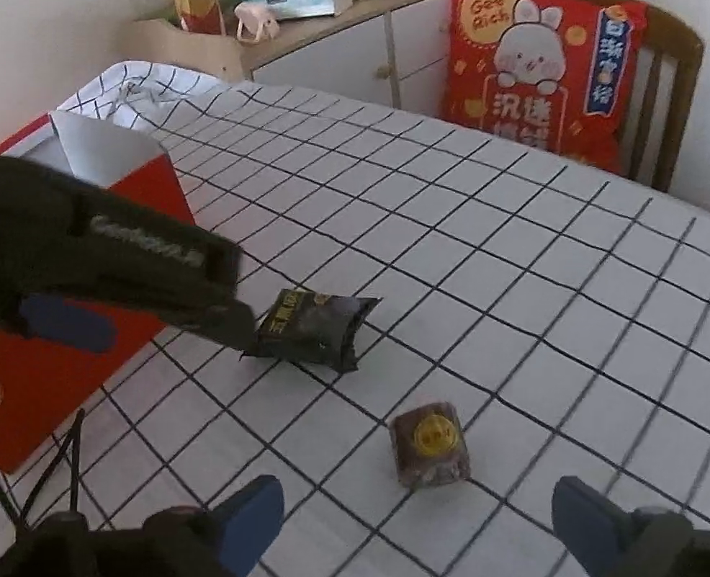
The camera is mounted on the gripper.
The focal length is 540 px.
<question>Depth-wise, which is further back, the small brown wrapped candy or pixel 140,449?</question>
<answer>Pixel 140,449</answer>
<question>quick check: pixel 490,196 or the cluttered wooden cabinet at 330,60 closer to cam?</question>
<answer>Pixel 490,196</answer>
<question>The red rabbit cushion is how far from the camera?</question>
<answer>83.7 cm</answer>
